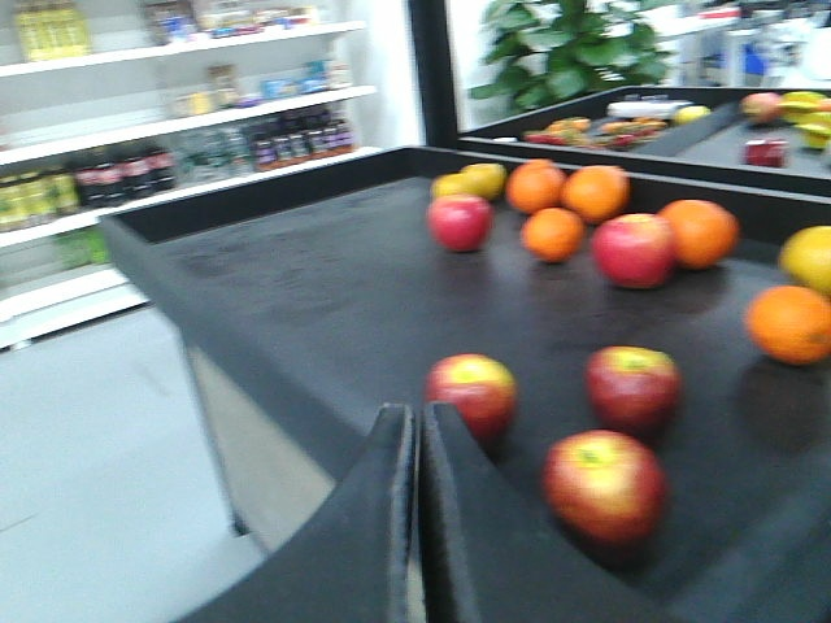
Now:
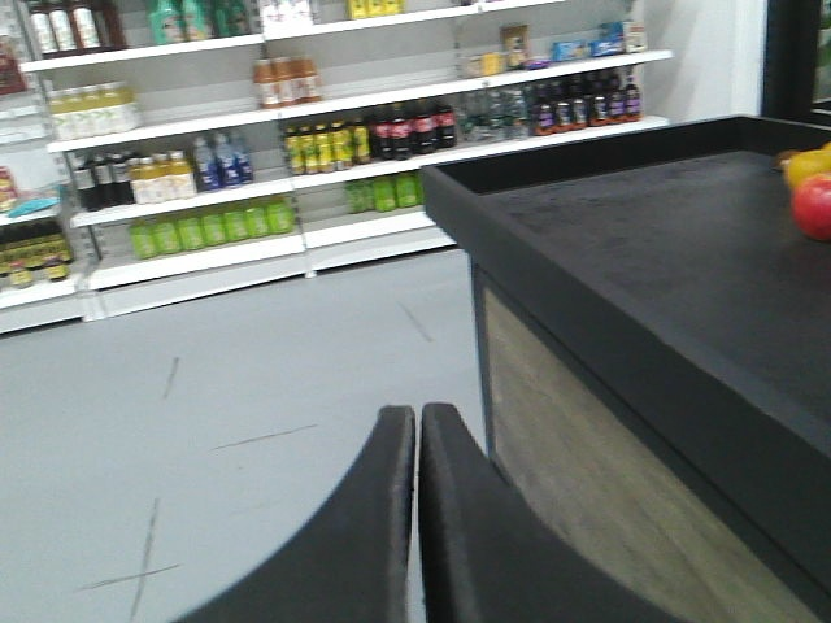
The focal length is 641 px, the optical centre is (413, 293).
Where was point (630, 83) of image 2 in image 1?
[340, 118]
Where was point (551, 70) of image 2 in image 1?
[263, 108]
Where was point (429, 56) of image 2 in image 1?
[132, 97]
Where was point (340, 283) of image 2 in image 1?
[60, 349]
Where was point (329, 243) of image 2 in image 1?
[40, 306]
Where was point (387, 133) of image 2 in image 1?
[93, 179]
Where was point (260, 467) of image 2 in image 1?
out of view
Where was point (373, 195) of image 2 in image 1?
[89, 247]
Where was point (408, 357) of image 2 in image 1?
[141, 417]
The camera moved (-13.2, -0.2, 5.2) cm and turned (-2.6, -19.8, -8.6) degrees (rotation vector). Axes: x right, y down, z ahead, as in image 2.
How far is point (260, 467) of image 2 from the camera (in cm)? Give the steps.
Same point in image 1: out of view, so can't triangulate
Estimated depth ≈ 162.6 cm
